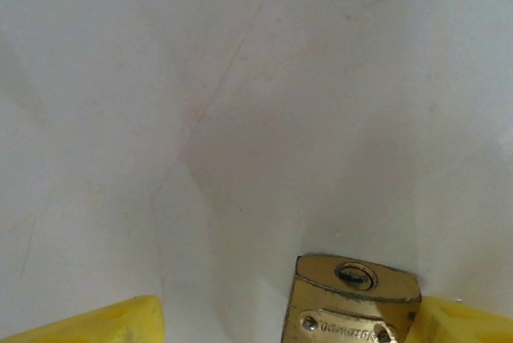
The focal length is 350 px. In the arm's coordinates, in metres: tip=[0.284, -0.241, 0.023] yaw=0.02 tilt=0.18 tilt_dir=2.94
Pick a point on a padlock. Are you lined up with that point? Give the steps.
Padlock: at (353, 308)
Where the gripper would land: (283, 314)
Error right in the picture: about 0.017 m
Error up in the picture: about 0.013 m
Picture right, in the arm's axes = (cos(yaw), sin(yaw)) = (cos(0.02), sin(0.02)) = (1.000, 0.020)
Picture up, in the arm's axes = (-sin(yaw), cos(yaw)) = (-0.020, 1.000)
Move = error right * picture right + error up * picture up = 0.017 * (1.000, 0.020) + 0.013 * (-0.020, 1.000) = (0.017, 0.013) m
Goal = tip + move = (0.284, -0.241) + (0.017, 0.013) = (0.301, -0.228) m
Length of the move = sqrt(0.017^2 + 0.013^2) = 0.021 m
Lined up (within 0.02 m)? 0.021 >= 0.02, so no
